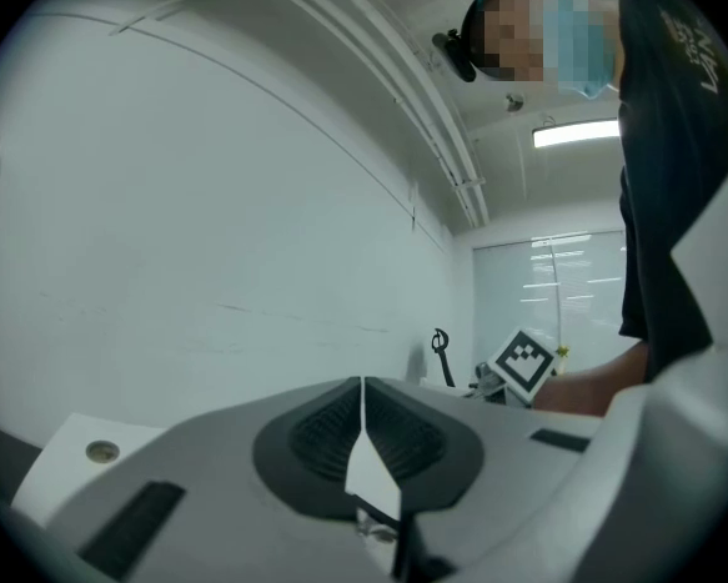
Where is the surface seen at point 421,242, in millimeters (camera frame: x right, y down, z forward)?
(590, -500, 1848)

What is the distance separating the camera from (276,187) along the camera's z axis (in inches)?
29.29

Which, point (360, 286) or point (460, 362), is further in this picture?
point (460, 362)

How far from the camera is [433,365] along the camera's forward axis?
189.1 cm

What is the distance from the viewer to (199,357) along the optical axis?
49.9 cm

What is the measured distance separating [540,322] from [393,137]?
2815 millimetres

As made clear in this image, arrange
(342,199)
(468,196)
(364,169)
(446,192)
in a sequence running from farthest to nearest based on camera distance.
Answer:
(446,192) > (468,196) > (364,169) > (342,199)

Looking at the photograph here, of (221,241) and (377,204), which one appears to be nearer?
(221,241)

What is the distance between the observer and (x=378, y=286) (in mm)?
1258

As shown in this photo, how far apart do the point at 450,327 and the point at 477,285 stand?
0.742 meters

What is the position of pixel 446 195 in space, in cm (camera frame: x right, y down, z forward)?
(145.7, -169.7, 293.8)

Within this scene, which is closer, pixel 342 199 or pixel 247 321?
pixel 247 321

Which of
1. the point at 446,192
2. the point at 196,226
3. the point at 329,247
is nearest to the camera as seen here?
the point at 196,226

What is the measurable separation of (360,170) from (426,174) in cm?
160.7

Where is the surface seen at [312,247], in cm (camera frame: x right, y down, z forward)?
(-25.0, -21.2, 88.5)

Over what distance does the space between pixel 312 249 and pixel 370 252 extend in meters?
0.441

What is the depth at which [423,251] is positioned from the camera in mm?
1875

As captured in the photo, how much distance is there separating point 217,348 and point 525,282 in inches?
119.75

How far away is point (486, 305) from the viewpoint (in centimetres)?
230.6

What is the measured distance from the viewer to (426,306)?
71.38 inches

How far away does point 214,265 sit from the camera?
56.2 centimetres

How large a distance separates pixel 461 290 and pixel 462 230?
1003mm

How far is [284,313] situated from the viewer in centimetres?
75.7
